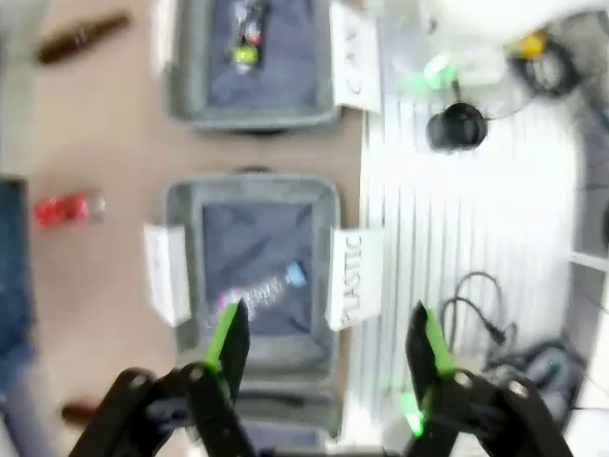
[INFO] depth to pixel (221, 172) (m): 0.527
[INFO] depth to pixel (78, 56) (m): 0.510
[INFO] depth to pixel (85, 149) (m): 0.508
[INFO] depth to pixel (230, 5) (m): 0.513
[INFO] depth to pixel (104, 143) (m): 0.511
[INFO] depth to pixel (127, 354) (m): 0.499
